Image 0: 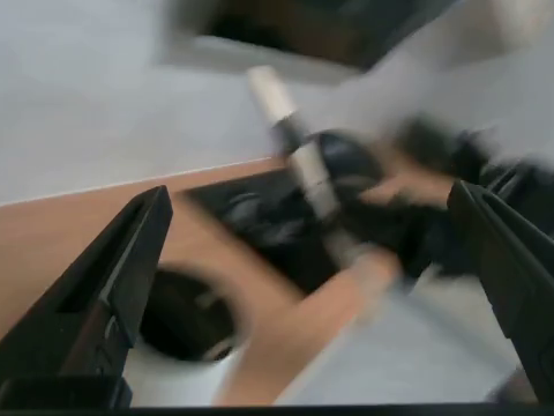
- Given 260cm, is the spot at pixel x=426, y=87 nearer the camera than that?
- Yes.
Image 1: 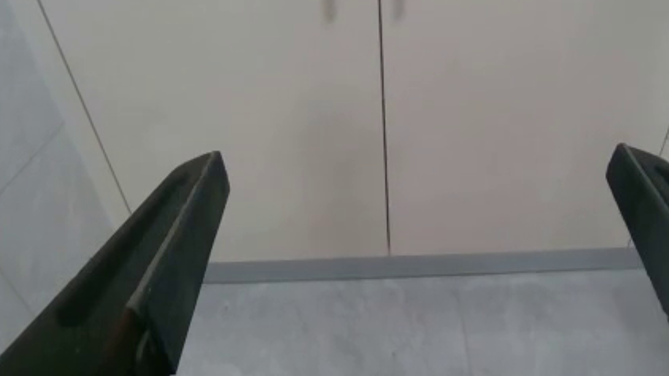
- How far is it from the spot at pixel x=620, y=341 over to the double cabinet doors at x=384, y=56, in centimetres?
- Roughly 64.2cm.
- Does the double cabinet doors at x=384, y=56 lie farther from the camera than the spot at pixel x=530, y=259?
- No.
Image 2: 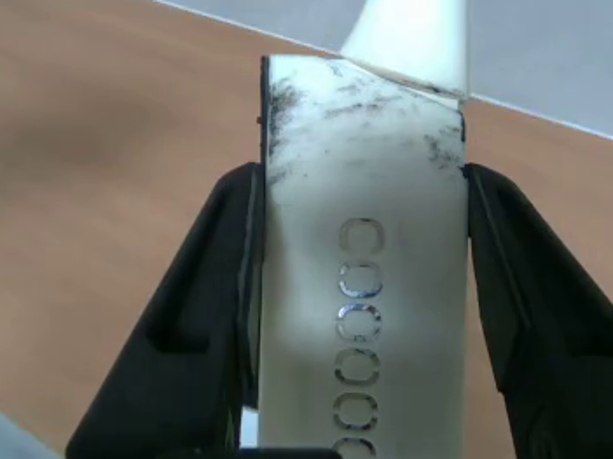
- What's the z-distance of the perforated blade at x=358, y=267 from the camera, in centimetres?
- Roughly 13.4cm.
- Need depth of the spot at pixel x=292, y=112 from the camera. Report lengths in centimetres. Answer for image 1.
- Roughly 72.6cm.
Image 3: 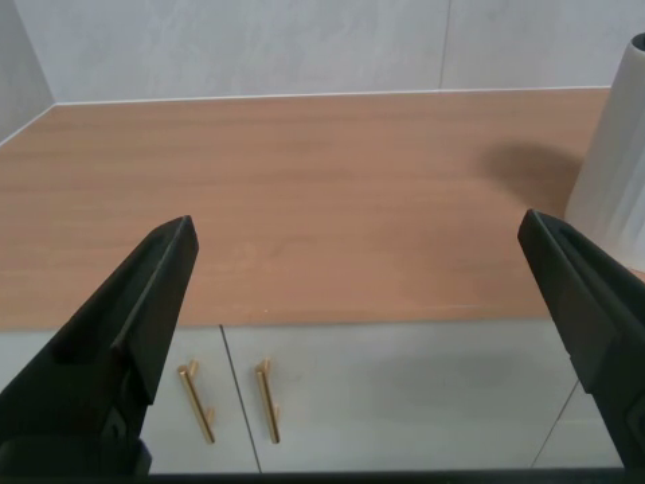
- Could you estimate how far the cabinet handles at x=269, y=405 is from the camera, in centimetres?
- Roughly 47.9cm.
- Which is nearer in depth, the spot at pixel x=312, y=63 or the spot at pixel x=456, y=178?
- The spot at pixel x=456, y=178.
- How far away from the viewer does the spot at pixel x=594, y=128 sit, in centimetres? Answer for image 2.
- Roughly 67.4cm.
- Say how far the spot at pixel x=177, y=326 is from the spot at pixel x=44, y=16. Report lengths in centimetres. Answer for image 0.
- Roughly 53.1cm.
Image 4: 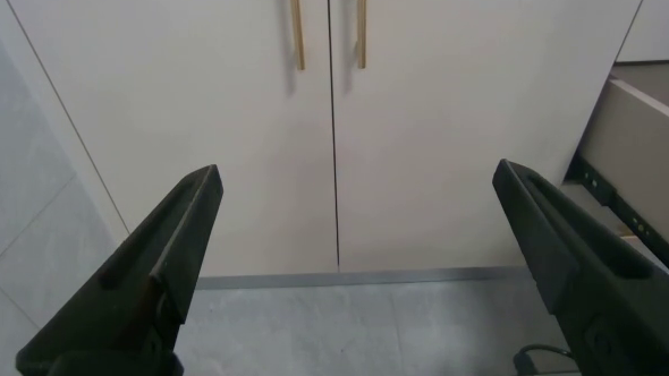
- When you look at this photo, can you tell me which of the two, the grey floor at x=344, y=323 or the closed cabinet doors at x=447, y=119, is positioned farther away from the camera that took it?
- The grey floor.
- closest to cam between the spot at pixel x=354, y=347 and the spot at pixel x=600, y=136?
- The spot at pixel x=600, y=136.
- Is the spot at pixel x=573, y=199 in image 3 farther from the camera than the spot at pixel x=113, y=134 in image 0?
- No.
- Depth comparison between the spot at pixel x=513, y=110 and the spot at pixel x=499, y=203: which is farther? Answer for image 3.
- The spot at pixel x=513, y=110.
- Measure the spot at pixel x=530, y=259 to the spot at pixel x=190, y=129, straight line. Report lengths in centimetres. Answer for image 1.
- Roughly 66.3cm.
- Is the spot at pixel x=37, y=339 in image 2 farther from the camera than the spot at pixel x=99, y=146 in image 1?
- No.
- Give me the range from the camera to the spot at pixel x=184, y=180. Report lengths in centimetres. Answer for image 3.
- Roughly 61.8cm.
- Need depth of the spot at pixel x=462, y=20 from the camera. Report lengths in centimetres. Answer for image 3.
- Roughly 80.5cm.
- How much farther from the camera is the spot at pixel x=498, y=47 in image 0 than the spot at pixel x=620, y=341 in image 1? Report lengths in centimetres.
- 90.6cm.
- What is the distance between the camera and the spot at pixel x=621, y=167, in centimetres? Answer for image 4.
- Roughly 55.4cm.
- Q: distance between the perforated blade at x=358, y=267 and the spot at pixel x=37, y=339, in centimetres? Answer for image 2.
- Roughly 48.0cm.
